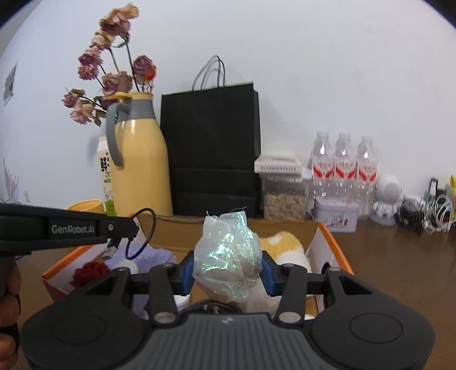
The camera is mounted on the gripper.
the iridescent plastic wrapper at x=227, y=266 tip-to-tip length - 57 millimeters
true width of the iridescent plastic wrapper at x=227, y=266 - 39 millimeters
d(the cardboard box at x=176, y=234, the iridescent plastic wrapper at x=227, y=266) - 265 millimeters
